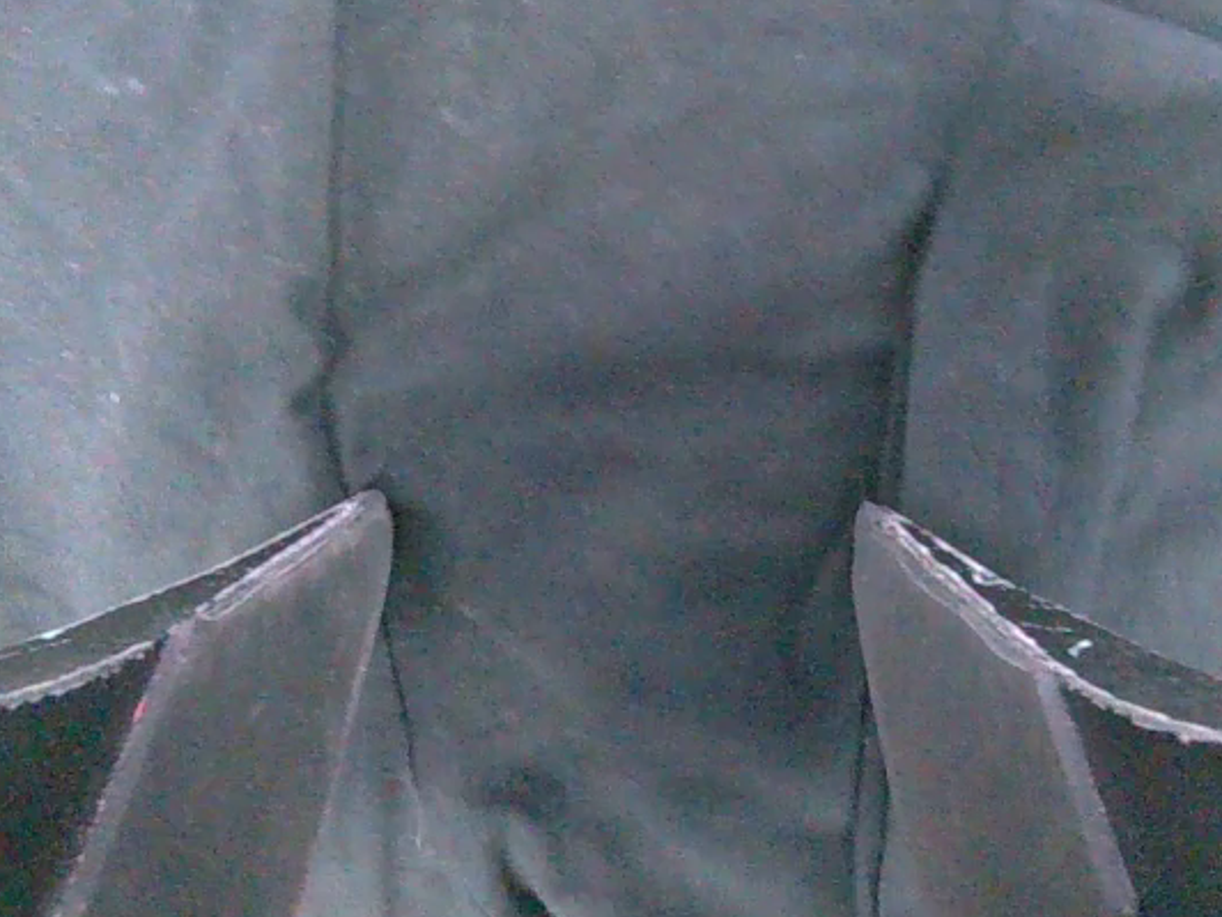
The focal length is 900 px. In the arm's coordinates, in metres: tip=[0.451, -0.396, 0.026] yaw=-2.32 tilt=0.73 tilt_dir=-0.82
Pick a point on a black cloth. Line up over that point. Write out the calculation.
Black cloth: at (635, 272)
Spot straight below the gripper: (617, 521)
Gap right in the image ≈ 0.002 m
Gap up in the image ≈ 0.040 m
Image right, in the arm's axes = (cos(yaw), sin(yaw)) = (cos(-2.32), sin(-2.32)) = (-0.681, -0.732)
Image up, in the arm's axes = (-sin(yaw), cos(yaw)) = (0.732, -0.681)
Move = gap right × image right + gap up × image up = 0.002 × (-0.681, -0.732) + 0.040 × (0.732, -0.681) = (0.028, -0.029) m
New position = tip + move = (0.451, -0.396) + (0.028, -0.029) = (0.479, -0.425) m
Distance to move = √(0.028² + (-0.029)²) = 0.040 m
Lined up already (within 0.02 m)? 0.040 ≥ 0.02, so no
